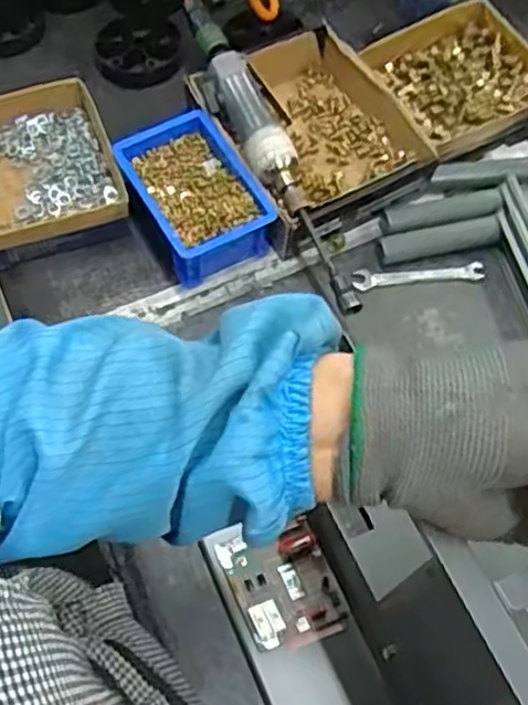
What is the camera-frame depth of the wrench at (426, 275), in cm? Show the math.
Edges: (352, 282), (485, 271)
Real size parallel to the image plane ≈ 12.3 cm
Size in pixels = sqrt((485 - 352)^2 + (282 - 271)^2) = 133 px
Focal length ≈ 730 px
Distance = focal length * real size / size in pixels = 730 * 12.3 / 133 = 67.5 cm
